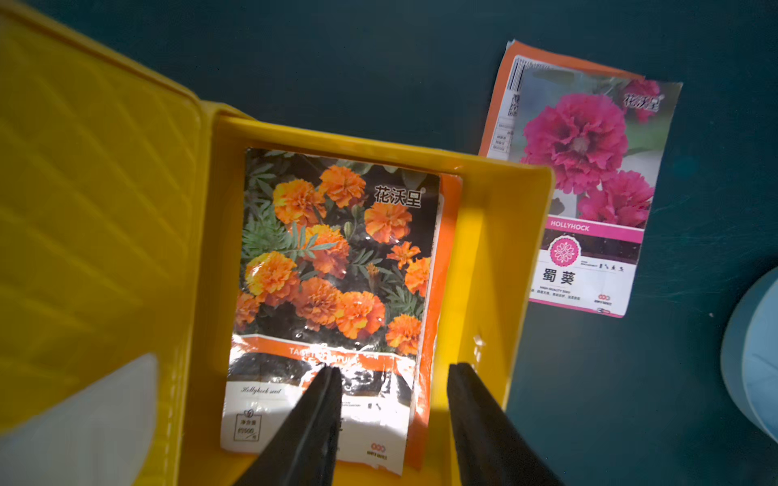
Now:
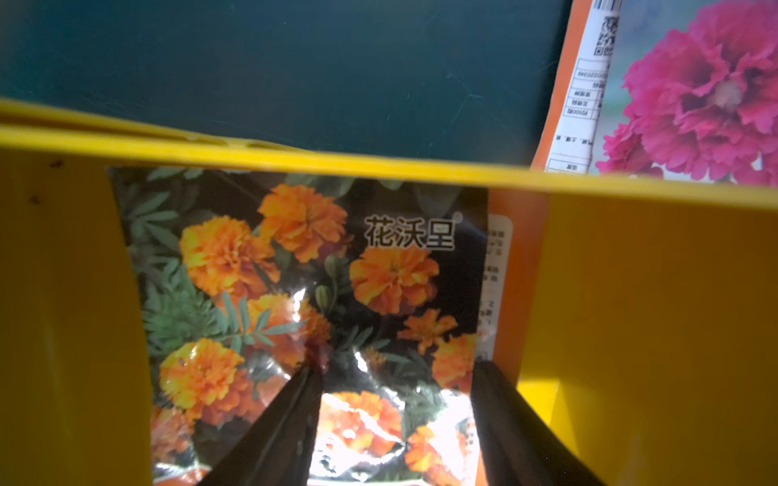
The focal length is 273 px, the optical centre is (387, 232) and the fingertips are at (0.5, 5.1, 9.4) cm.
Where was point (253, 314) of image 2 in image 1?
[307, 236]
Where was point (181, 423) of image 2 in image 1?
[251, 304]
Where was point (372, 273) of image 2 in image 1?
[376, 217]
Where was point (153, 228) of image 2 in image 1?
[260, 182]
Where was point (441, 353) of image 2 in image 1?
[410, 269]
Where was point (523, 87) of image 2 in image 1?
[467, 130]
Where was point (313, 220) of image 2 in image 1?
[347, 185]
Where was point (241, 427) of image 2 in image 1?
[288, 308]
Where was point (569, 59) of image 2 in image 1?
[493, 116]
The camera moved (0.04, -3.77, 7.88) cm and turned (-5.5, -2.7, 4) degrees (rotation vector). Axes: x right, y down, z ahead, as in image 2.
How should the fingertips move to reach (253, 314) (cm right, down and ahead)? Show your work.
Match in image 1: (307, 236)
Lens distortion: small
Without the rotation = (307, 236) rotated by (5.5, 2.7, -4) degrees = (320, 215)
Parallax in y = 215 − 314 = -99 px
Pixels from centre = 215 − 232 = -17 px
Depth = (focal length × move down − pixels from centre × move ahead) / parallax = (273 × (-3.77) − (-17) × 7.88) / (-99) = (-1029.21 − (-133.96)) / (-99) = -895.25 / (-99) = 9.0 cm
Right of the camera = (x − centre x) × depth / focal length = (253 − 387) × 9.0 / 273 = -4.4 cm
Down from the camera = (y − centre y) × depth / focal length = (314 − 232) × 9.0 / 273 = 2.7 cm
From the fingertips = (right, down, depth) − fingertips = (-4.4, 2.7, 9.0) − (0.5, 5.1, 9.4) = (-4.9, -2.4, -0.4) cm
Is that point where the fingertips would close? no
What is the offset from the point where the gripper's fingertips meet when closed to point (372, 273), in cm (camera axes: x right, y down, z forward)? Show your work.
Match in image 1: (376, 217)
Lens distortion: small
Without the rotation = (376, 217) rotated by (5.5, 2.7, -4) degrees = (387, 191)
Parallax in y = 191 − 273 = -82 px
Pixels from centre = 191 − 232 = -41 px
Depth = (focal length × move down − pixels from centre × move ahead) / parallax = (273 × (-3.77) − (-41) × 7.88) / (-82) = (-1029.21 − (-323.08)) / (-82) = -706.13 / (-82) = 8.6 cm
Right of the camera = (x − centre x) × depth / focal length = (372 − 387) × 8.6 / 273 = -0.5 cm
Down from the camera = (y − centre y) × depth / focal length = (273 − 232) × 8.6 / 273 = 1.3 cm
From the fingertips = (right, down, depth) − fingertips = (-0.5, 1.3, 8.6) − (0.5, 5.1, 9.4) = (-1.0, -3.8, -0.8) cm
Is that point where the fingertips would close? no
